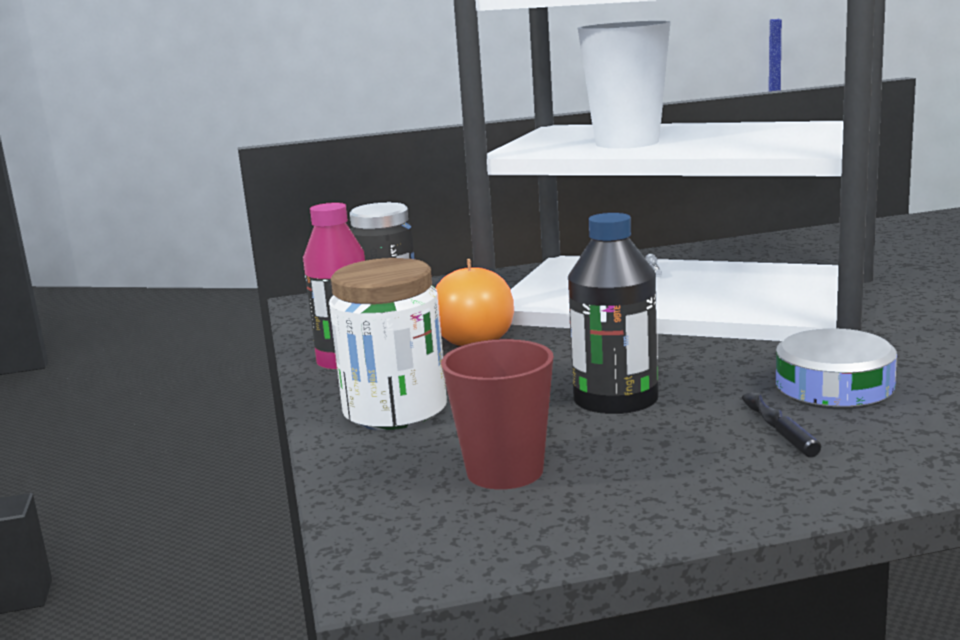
Q: I'd like the distance from the camera to the jar located at column 387, row 343. Answer in a sentence.
A: The range from the camera to the jar located at column 387, row 343 is 0.768 m.
Q: How far away from the viewer does the cup located at column 625, row 80 sit? Answer in a sentence.
A: From the lens, the cup located at column 625, row 80 is about 0.938 m away.
Q: Along the viewing direction, how far away is the bottle located at column 613, row 321? Answer in a sentence.
A: From the viewpoint of this photo, the bottle located at column 613, row 321 is 0.771 m away.
Q: Tell me which of pixel column 764, row 246 and pixel column 27, row 113 is more distant from the lens. Answer in a sentence.
A: Depth comparison of pixel column 764, row 246 and pixel column 27, row 113: the farther is pixel column 27, row 113.
Q: Any idea how far the bottle located at column 613, row 321 is from the jar located at column 387, row 343? Answer in a sentence.
A: The segment joining the bottle located at column 613, row 321 and the jar located at column 387, row 343 has a length of 0.163 m.
